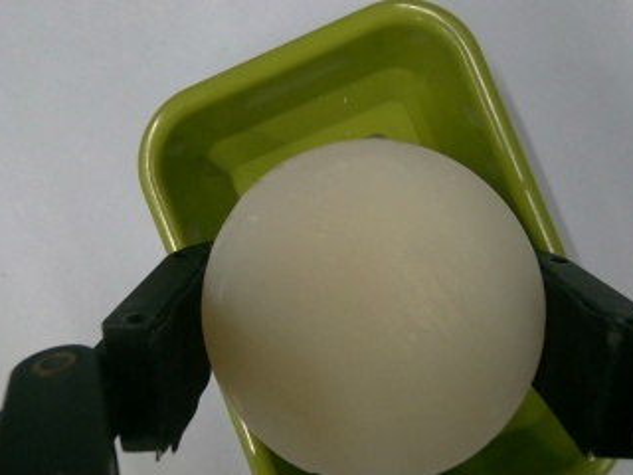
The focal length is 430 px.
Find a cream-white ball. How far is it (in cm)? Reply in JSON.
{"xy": [374, 309], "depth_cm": 7.0}
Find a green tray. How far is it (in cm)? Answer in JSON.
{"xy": [382, 74], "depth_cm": 12.4}
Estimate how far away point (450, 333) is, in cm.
7.0
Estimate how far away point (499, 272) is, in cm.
7.3
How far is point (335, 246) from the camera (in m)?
0.07
